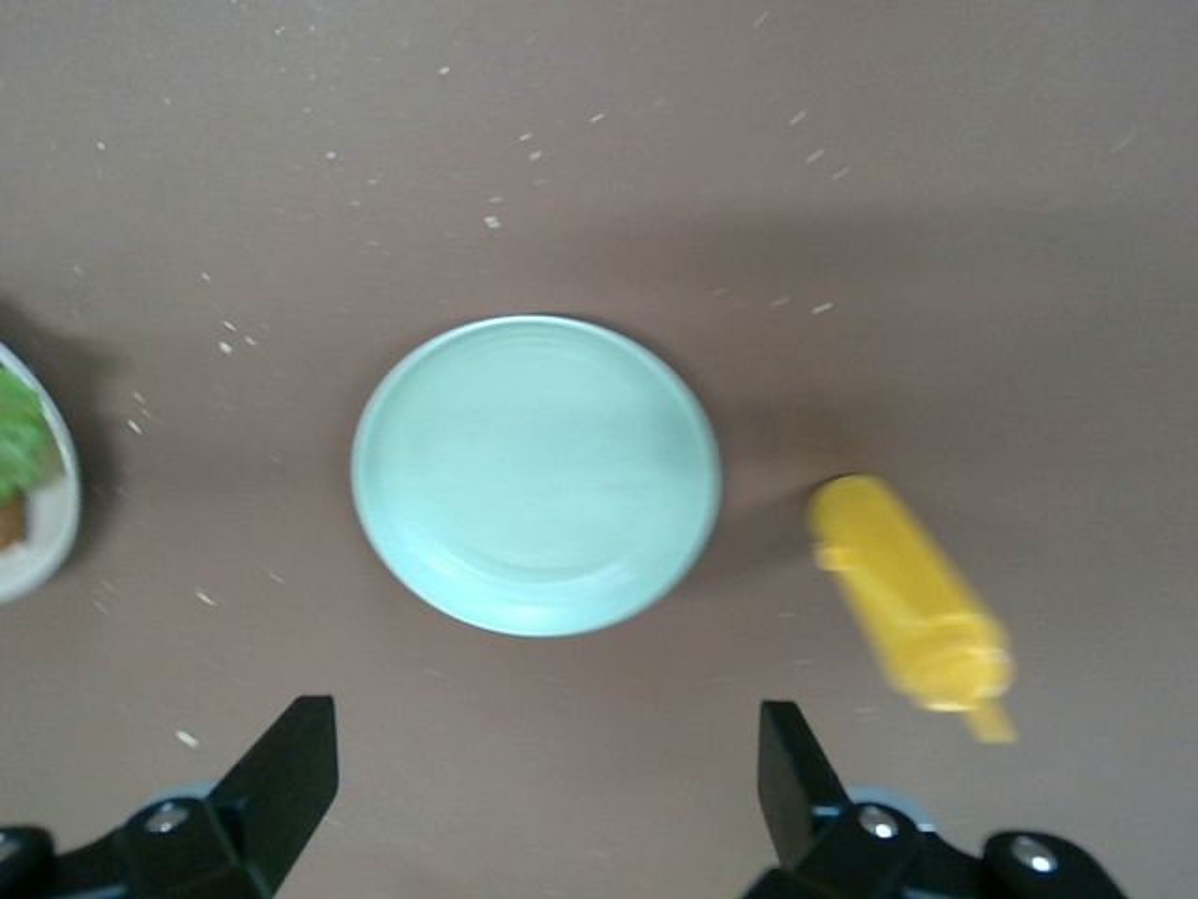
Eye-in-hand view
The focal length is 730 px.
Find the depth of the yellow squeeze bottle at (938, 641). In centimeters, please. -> approximately 30.5 cm
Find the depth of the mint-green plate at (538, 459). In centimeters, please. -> approximately 42.0 cm
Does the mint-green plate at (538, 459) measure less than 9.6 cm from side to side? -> no
